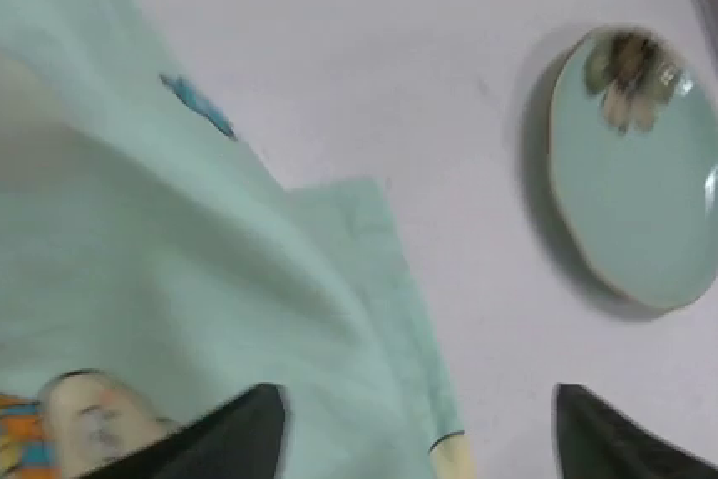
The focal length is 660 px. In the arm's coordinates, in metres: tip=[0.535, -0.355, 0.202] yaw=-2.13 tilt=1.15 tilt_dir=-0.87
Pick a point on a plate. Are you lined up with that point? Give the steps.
Plate: at (640, 156)
Going straight down, the gripper lands at: (210, 412)
Error right in the picture ~ 0.294 m
Error up in the picture ~ 0.188 m
Picture right, in the arm's axes = (cos(yaw), sin(yaw)) = (cos(-2.13), sin(-2.13)) = (-0.531, -0.848)
Picture up, in the arm's axes = (-sin(yaw), cos(yaw)) = (0.848, -0.531)
Move = error right * picture right + error up * picture up = 0.294 * (-0.531, -0.848) + 0.188 * (0.848, -0.531) = (0.003, -0.349) m
Goal = tip + move = (0.535, -0.355) + (0.003, -0.349) = (0.538, -0.704) m
Distance to move = sqrt(0.003**2 + (-0.349)**2) = 0.349 m
Lined up (within 0.02 m)? 0.349 >= 0.02, so no
